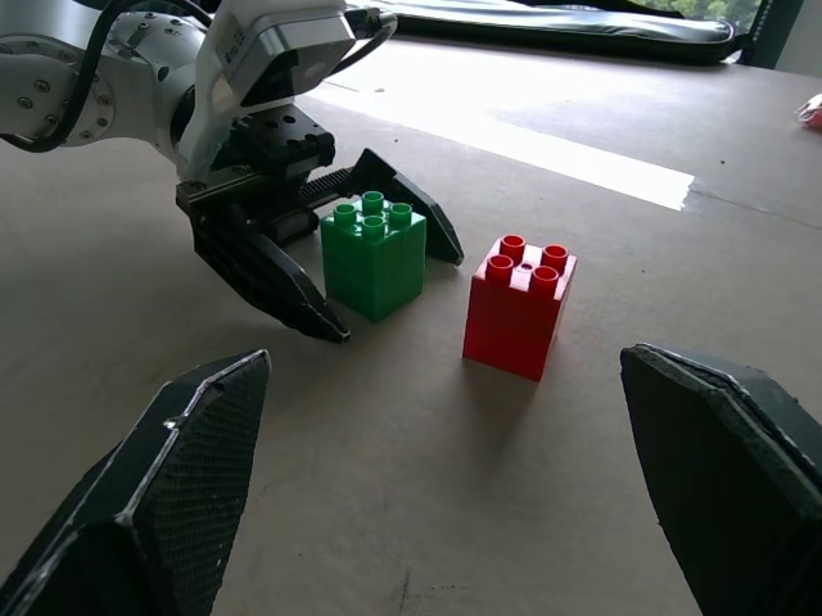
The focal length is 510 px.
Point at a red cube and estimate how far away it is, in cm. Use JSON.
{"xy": [520, 285], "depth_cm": 17.5}
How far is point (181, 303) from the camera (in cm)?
22.5
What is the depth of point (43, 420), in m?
0.174
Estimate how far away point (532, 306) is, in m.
0.174
